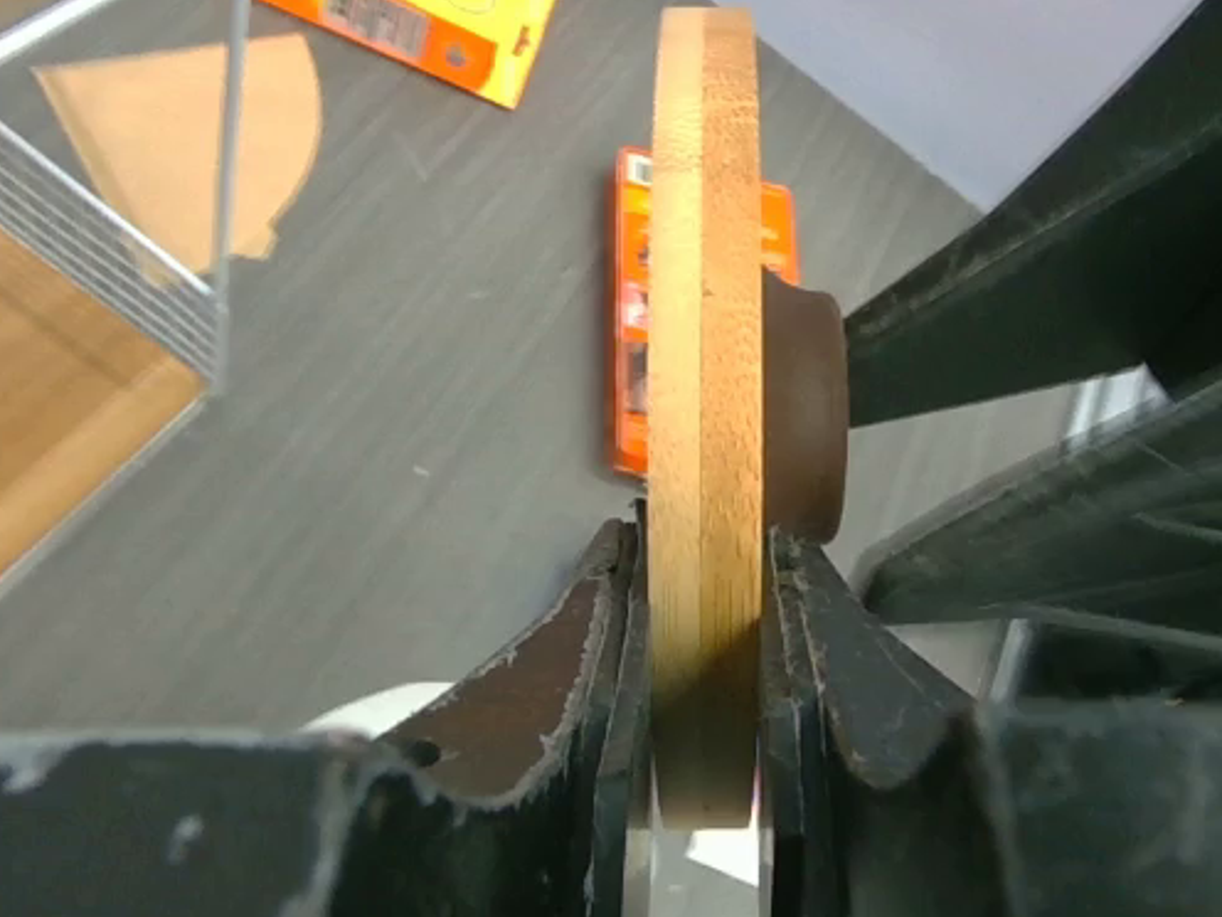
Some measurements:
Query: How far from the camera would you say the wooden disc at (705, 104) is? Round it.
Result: 5in
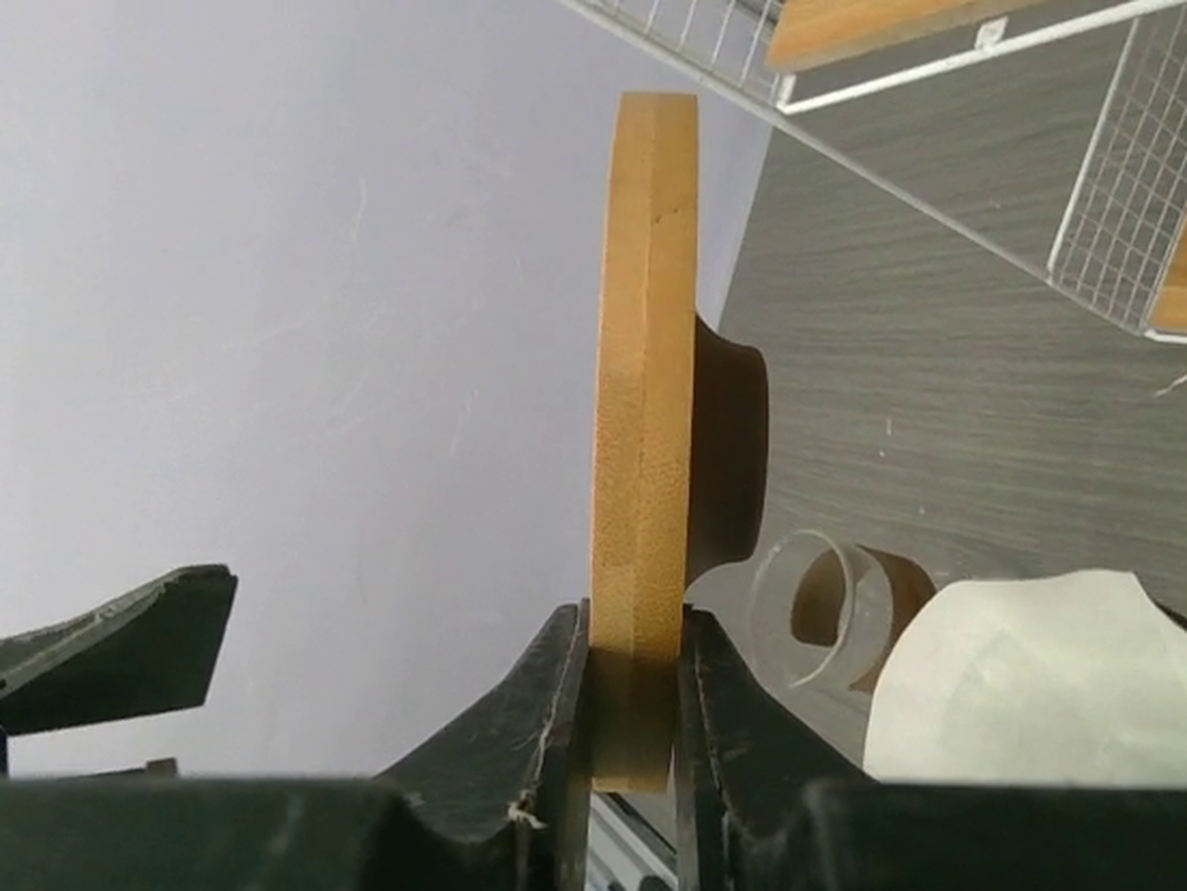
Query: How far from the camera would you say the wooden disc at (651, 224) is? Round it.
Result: 5in
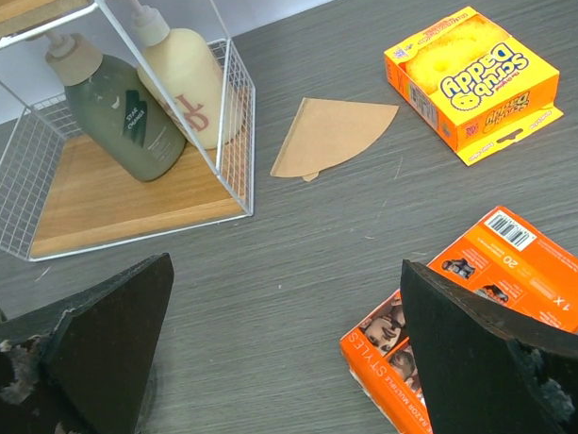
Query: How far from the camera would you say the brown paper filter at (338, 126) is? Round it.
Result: 18in
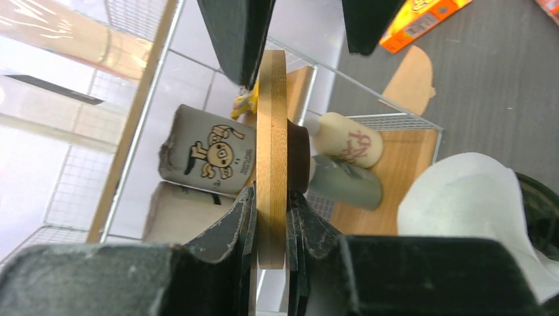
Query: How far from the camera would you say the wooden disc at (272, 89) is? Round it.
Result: 4in
